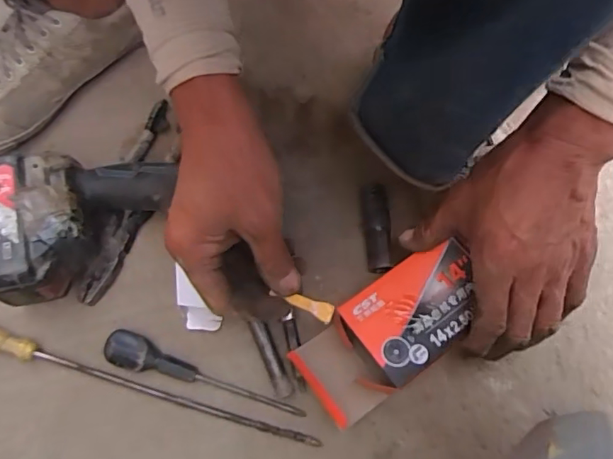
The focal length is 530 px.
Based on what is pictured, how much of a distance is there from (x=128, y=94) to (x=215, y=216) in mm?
284

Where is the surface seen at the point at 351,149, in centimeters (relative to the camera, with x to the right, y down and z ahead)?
(4.3, -7.8, 52.5)

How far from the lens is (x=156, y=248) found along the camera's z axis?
1.594 feet

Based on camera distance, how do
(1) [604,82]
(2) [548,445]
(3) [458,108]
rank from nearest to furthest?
(2) [548,445]
(3) [458,108]
(1) [604,82]

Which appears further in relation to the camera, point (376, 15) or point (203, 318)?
point (376, 15)

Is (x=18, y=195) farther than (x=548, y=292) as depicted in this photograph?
Yes

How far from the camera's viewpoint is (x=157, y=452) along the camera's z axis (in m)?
0.436

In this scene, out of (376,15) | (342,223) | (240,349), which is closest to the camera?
(240,349)

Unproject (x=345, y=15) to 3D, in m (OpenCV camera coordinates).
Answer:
(0.041, -0.226, 0.571)

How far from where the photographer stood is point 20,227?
0.405 metres

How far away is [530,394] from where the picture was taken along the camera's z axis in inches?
17.51

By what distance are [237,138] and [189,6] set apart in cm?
8.1

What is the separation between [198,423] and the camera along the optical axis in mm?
442

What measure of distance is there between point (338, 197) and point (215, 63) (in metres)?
0.221

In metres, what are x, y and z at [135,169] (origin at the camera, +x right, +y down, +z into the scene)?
(-0.148, -0.051, 0.456)

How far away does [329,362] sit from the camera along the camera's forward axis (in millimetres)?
444

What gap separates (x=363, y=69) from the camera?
0.547 m

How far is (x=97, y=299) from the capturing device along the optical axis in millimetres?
468

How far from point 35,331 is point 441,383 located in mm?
358

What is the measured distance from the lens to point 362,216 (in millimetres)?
495

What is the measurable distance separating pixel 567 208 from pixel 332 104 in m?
0.256

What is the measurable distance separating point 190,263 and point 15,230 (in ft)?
0.567
